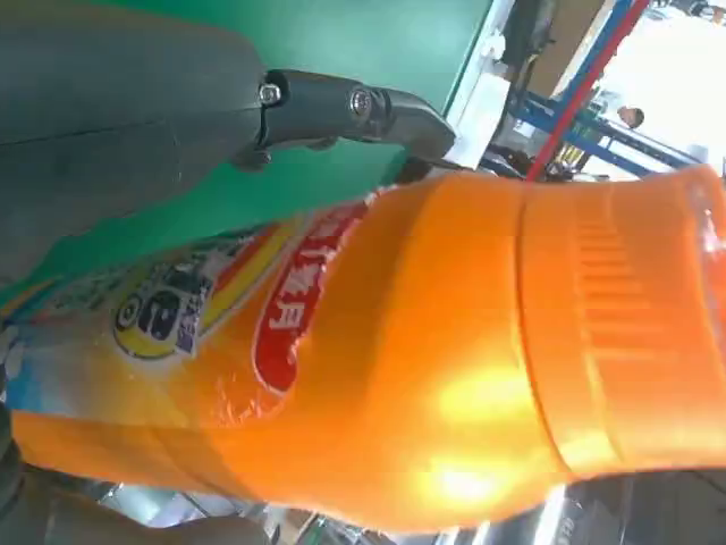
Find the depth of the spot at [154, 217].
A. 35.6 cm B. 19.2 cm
A
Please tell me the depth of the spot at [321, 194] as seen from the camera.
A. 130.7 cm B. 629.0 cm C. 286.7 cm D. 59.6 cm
D
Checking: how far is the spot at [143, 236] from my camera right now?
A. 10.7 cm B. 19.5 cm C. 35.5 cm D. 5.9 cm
C
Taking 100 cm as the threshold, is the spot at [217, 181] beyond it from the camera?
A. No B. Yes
A
